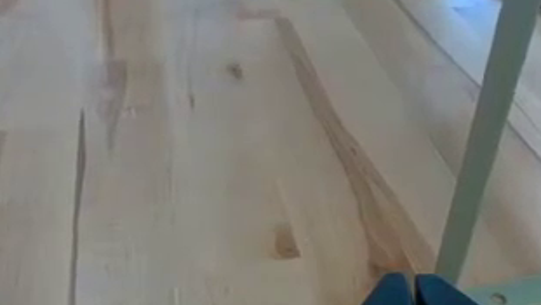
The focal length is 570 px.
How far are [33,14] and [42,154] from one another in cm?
15.5

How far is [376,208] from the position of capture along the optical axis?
0.849 ft

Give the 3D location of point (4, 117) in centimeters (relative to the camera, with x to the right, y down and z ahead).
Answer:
(-13.1, -1.6, 31.3)

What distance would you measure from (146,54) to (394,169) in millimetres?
174

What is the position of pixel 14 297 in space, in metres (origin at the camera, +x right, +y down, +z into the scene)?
(-0.092, 0.054, 0.221)

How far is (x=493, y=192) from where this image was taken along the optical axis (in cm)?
26.7

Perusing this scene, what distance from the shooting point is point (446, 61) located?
14.77 inches

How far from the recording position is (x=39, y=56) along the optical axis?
1.194ft

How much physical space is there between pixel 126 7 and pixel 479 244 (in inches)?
11.66

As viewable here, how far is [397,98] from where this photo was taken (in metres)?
0.335

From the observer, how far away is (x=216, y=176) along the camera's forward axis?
0.906ft

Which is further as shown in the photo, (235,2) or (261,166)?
(235,2)

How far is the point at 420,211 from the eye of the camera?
0.257m

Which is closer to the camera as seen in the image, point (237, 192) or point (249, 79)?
point (237, 192)

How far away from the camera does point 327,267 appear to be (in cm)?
23.0

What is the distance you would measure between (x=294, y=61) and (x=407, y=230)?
159 millimetres

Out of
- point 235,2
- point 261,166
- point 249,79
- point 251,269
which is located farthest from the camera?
point 235,2

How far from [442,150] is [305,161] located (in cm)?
7.5

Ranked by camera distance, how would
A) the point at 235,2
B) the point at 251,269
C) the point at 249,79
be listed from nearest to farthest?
the point at 251,269 → the point at 249,79 → the point at 235,2

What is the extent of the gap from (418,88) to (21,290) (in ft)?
0.787

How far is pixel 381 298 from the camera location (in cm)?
8.8

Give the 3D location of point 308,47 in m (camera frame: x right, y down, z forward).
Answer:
(0.027, -0.069, 0.384)
